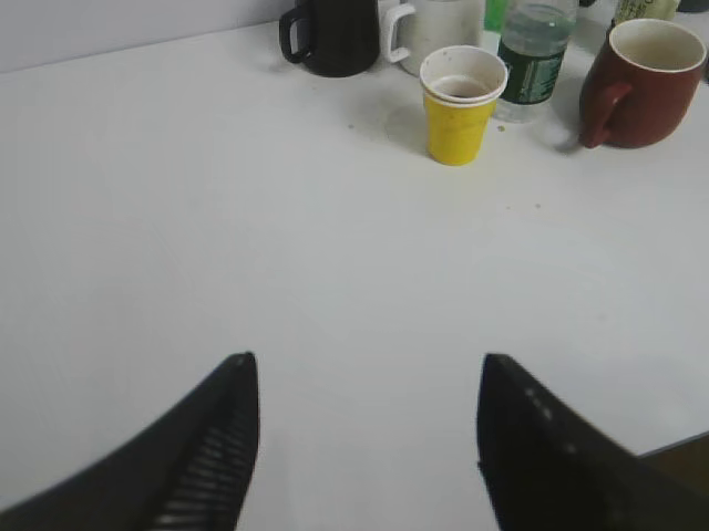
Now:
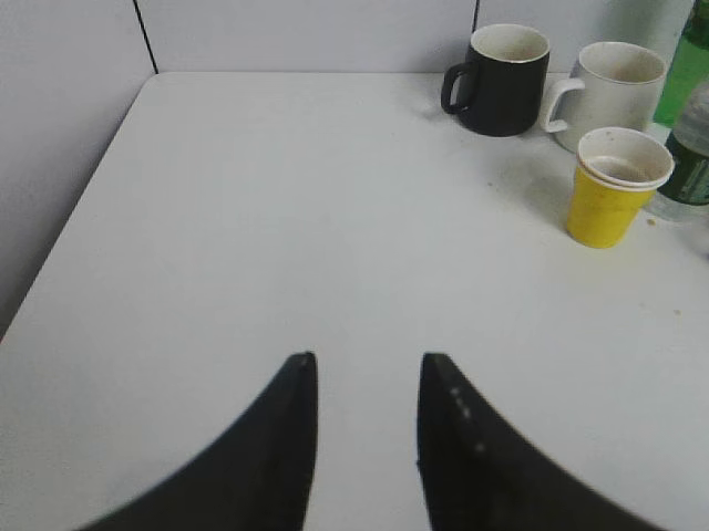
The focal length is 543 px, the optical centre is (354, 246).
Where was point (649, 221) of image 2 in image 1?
[500, 128]
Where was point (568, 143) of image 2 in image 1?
[414, 69]
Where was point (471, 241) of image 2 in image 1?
[345, 188]
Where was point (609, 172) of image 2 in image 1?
[453, 91]
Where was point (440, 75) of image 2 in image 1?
[275, 24]
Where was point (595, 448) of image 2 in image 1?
[494, 349]
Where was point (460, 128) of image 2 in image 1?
[309, 76]
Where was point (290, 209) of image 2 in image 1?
[155, 200]
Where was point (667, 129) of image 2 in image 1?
[497, 37]
